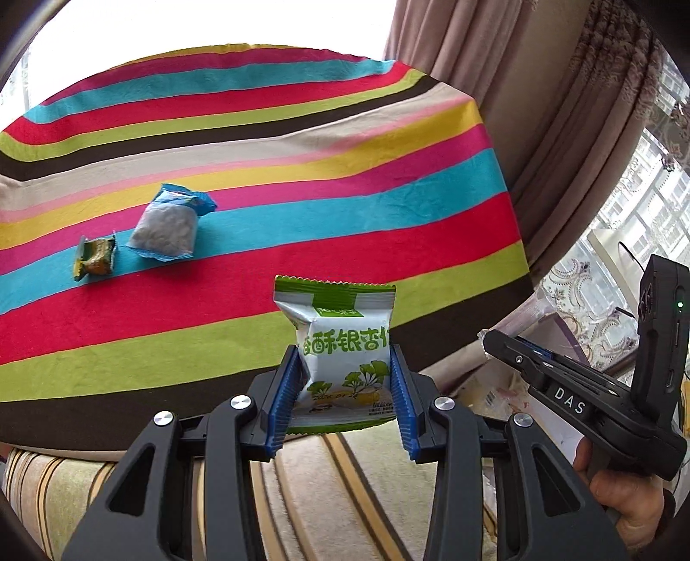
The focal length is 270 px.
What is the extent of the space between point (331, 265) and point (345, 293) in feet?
0.437

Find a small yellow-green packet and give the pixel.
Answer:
[95, 257]

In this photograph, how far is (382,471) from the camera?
128 mm

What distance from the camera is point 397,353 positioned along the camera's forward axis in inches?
4.23

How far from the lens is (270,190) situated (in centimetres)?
29.6

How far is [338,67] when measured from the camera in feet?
1.398

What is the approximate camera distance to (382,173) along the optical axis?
0.342 meters

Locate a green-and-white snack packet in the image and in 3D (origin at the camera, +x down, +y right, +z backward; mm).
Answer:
(345, 345), at (23, 0, -103)

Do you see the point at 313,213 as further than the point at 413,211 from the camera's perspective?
No

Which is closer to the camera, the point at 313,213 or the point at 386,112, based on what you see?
the point at 313,213

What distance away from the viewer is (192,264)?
0.211 metres

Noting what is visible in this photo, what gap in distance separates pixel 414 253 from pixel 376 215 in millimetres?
66

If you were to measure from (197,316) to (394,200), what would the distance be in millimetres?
269

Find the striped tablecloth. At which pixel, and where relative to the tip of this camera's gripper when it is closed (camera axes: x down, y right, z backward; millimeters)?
[302,173], offset (-188, -59, -201)

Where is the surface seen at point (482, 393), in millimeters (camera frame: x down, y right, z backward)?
(128, 163, -270)

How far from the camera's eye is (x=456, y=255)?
0.999 ft

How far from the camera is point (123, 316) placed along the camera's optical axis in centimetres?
16.4

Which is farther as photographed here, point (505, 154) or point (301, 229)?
point (505, 154)

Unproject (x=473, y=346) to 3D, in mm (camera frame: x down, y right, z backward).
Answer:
(57, 123, -232)

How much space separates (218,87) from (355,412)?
562 millimetres
